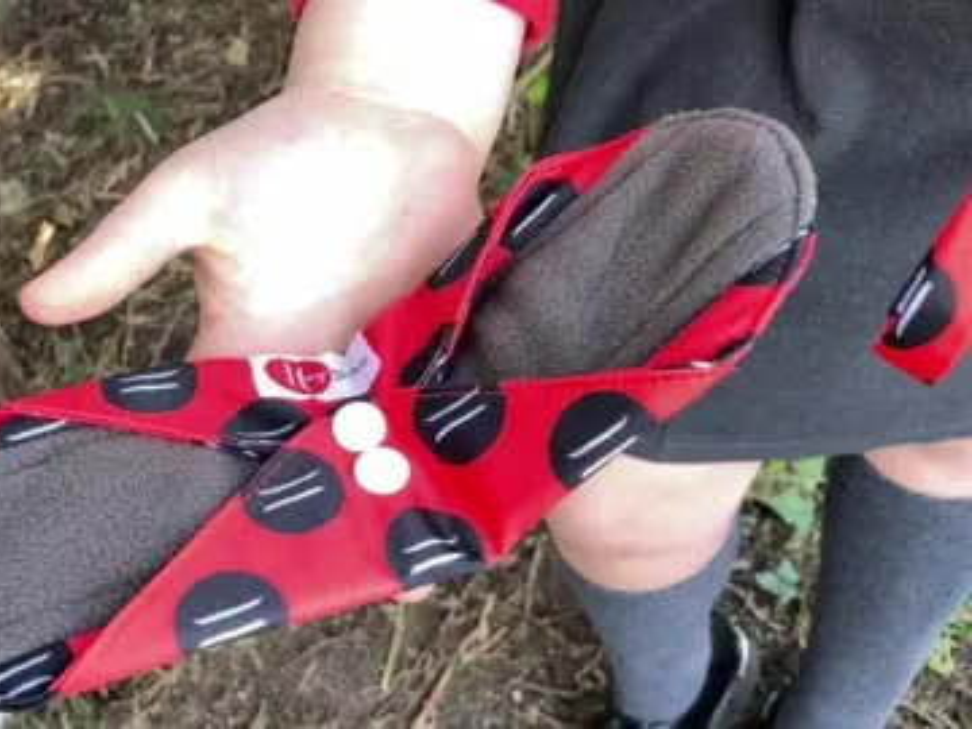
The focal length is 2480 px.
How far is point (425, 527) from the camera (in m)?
0.539
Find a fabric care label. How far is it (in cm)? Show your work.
Location: (317, 373)
Edges: (252, 379), (379, 368)
Size in pixels = sqrt((379 - 252)**2 + (379 - 368)**2) = 127 px
Actual size ~ 3.0 cm
Distance from the camera = focal length * actual size / size in pixels = 2480 * 3.0 / 127 = 58.6 cm
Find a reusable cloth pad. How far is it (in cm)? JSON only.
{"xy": [157, 492], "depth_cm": 54.9}
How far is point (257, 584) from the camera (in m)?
0.532
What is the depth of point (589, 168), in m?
0.568
